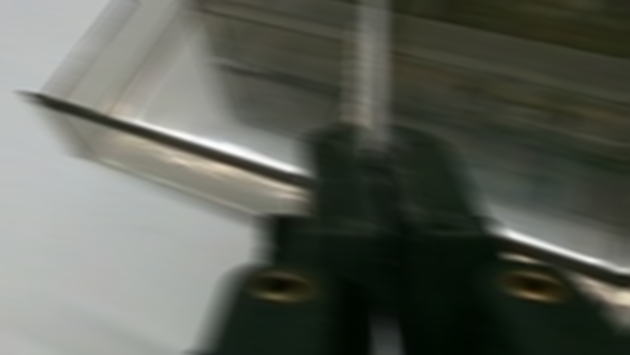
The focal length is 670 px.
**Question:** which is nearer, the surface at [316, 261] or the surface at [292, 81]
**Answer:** the surface at [316, 261]

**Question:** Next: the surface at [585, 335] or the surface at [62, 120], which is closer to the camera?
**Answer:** the surface at [585, 335]

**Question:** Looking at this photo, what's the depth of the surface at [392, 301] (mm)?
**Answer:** 83 mm

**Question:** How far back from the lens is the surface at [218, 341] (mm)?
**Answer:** 64 mm

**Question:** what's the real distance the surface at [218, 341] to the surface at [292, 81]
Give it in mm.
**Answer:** 180 mm

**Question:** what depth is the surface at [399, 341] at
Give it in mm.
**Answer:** 83 mm

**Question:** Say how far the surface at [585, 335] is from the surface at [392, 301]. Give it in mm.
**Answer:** 25 mm

